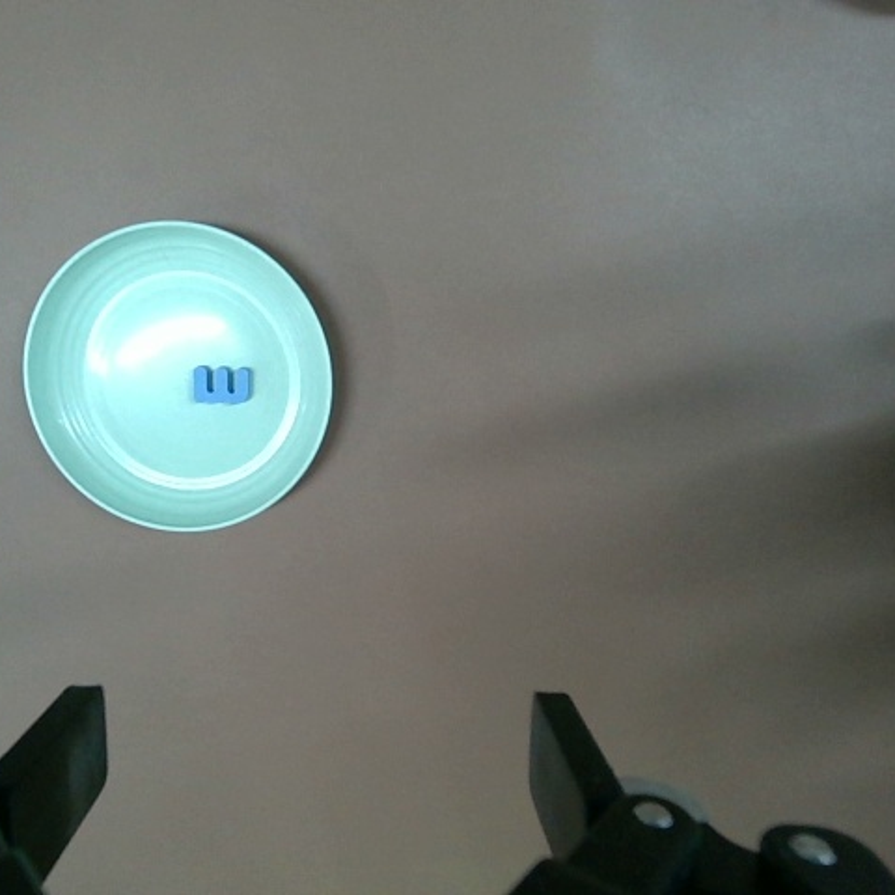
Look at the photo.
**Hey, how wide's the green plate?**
approx. 7.8 inches

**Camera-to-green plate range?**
approx. 19.1 inches

